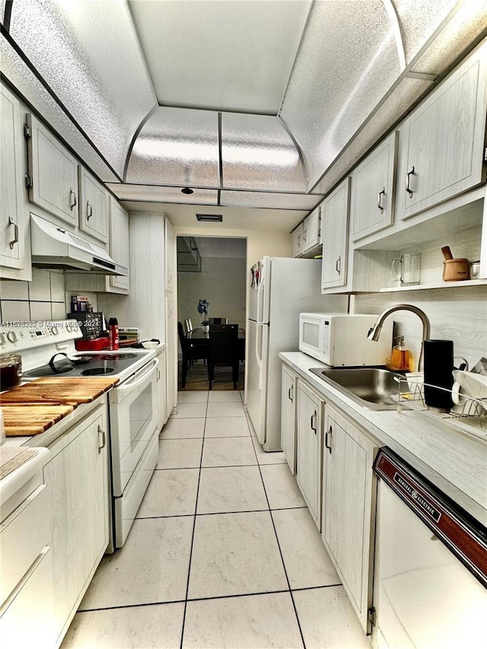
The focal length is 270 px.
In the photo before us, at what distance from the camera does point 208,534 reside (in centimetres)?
152

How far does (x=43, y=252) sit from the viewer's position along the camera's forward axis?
1.30 meters

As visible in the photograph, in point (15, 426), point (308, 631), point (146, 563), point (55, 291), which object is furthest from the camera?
point (55, 291)

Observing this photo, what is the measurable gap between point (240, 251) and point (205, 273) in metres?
1.13

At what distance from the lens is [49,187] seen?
1.40m

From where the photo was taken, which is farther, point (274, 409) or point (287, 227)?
point (287, 227)

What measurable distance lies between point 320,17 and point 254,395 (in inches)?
105

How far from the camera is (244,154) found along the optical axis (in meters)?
1.90

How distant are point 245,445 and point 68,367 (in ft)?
5.35

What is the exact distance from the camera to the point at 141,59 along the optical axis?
1.35 meters

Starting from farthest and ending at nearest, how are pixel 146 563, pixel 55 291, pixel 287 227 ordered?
pixel 287 227, pixel 55 291, pixel 146 563

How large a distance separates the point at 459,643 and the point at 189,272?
6596 mm

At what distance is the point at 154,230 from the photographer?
268 centimetres

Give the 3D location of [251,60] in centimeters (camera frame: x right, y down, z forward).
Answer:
(4, -136, 139)

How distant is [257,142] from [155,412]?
214 cm

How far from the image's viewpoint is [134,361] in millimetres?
1825

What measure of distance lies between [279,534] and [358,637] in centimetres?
53

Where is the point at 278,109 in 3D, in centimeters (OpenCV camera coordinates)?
(22, -136, 171)

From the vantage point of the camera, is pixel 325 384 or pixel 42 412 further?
pixel 325 384

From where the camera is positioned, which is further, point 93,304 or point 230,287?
point 230,287

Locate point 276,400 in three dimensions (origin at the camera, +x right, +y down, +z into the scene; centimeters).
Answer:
(30, 68, 241)

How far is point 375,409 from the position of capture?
1.05 m

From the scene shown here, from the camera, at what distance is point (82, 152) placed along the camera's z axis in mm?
1666
